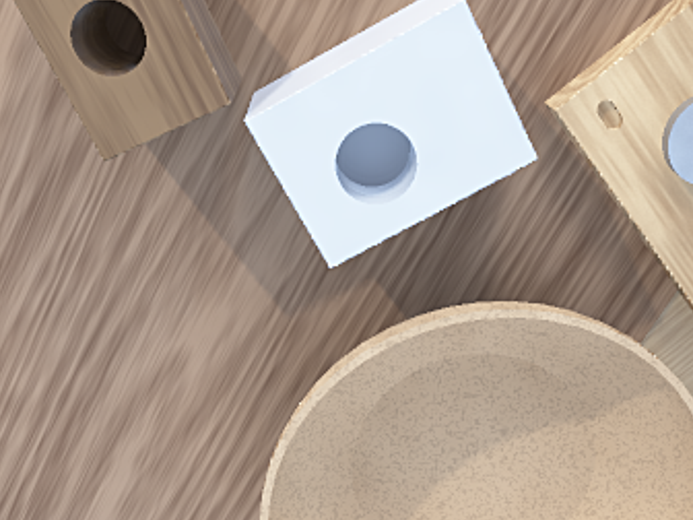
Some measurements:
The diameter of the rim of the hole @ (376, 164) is 0.03 m.
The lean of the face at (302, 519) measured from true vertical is 42°.
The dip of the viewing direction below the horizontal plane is 72°.
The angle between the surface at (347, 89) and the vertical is 90°.
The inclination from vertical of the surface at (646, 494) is 46°.
